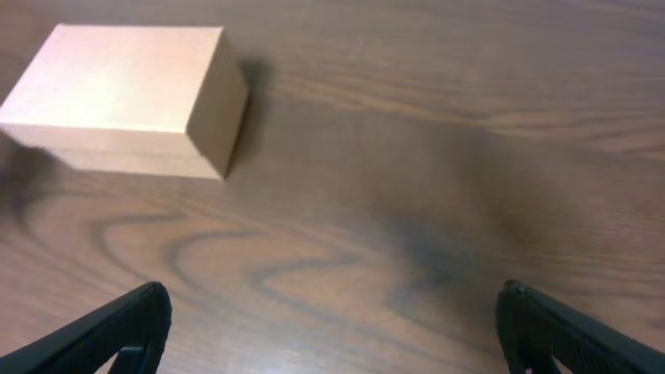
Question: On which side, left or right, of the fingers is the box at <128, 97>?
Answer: Left.

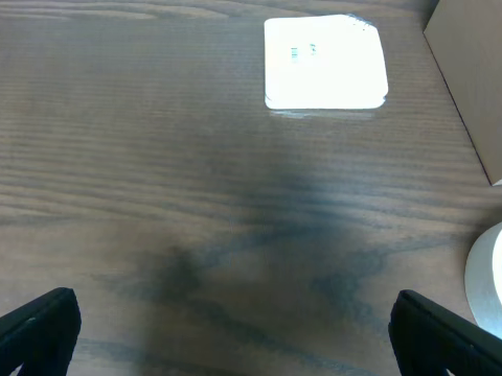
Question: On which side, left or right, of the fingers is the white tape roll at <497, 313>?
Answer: Right.

